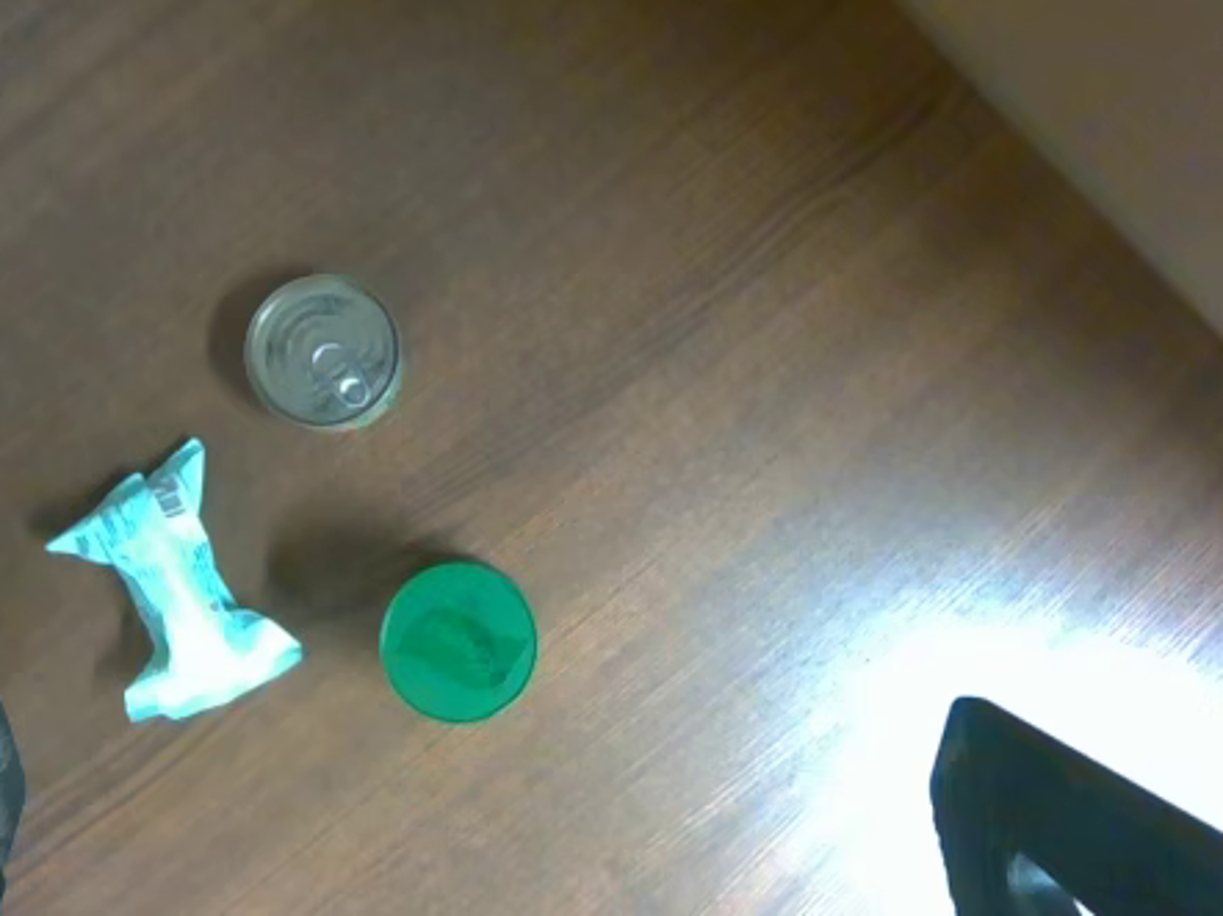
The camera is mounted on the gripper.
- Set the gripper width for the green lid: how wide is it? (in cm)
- 6.4 cm
